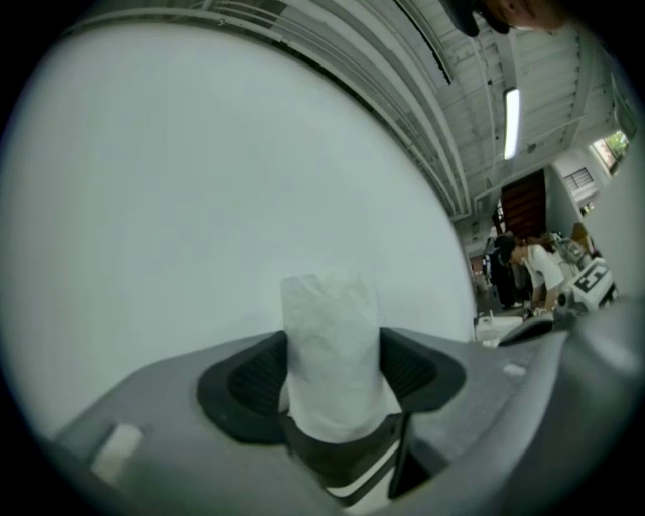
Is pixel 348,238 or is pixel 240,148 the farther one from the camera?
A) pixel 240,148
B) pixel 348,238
B
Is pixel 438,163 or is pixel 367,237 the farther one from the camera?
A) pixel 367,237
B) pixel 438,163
B
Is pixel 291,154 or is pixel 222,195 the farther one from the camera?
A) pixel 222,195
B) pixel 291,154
B
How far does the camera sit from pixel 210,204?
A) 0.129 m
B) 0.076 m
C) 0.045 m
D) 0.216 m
A
